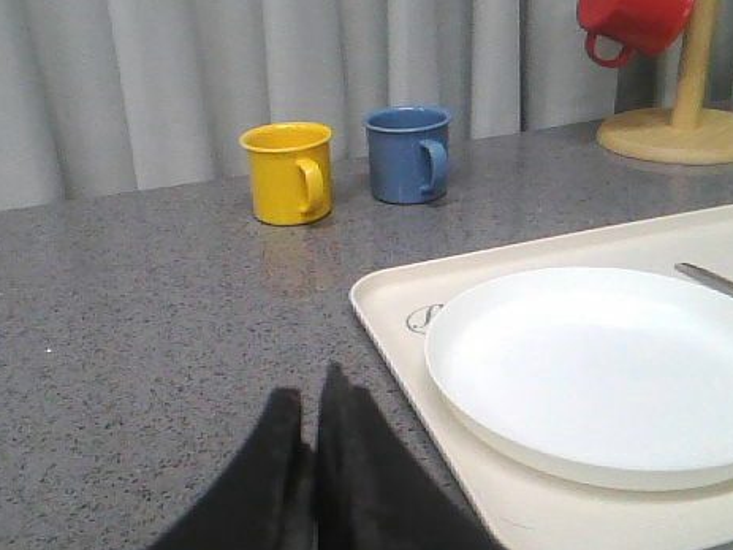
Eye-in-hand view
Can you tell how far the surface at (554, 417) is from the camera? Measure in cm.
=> 38.6
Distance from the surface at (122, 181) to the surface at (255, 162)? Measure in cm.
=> 19.0
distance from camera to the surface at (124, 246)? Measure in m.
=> 0.620
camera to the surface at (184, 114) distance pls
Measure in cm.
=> 72.3
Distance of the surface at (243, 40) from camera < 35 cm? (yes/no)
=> No
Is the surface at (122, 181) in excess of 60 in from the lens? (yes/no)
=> No
